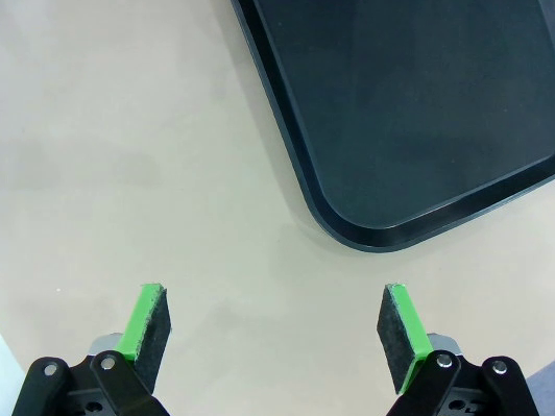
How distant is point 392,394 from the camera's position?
1.010 ft

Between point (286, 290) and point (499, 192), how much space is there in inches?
7.14

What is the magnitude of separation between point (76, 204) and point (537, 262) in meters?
0.393

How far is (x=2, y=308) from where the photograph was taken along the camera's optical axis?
0.266 meters

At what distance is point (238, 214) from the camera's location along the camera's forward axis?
0.260m

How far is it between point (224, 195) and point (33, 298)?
0.190 metres

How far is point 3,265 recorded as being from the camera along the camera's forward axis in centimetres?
25.8

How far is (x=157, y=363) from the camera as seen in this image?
0.389ft

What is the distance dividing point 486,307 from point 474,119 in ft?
0.542

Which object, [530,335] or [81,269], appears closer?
[81,269]

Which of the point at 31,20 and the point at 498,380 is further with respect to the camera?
the point at 31,20

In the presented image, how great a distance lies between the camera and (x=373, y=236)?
0.856ft

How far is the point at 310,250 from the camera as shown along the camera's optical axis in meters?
0.269

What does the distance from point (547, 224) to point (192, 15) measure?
0.338 meters

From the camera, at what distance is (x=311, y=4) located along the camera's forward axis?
226 mm

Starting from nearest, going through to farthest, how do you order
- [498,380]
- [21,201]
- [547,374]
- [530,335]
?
[498,380] < [21,201] < [530,335] < [547,374]

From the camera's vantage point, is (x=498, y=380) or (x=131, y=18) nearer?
(x=498, y=380)

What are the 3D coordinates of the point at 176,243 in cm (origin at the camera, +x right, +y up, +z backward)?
(-7.2, -2.5, -26.2)

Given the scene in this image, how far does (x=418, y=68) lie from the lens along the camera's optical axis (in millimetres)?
240

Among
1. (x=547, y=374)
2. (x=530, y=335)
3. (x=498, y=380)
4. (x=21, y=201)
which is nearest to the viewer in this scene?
(x=498, y=380)

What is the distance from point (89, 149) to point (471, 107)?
0.916 feet

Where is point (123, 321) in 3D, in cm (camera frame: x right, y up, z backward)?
(-12.2, -9.1, -27.4)

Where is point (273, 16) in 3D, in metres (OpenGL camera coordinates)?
(-0.002, 0.126, -0.227)
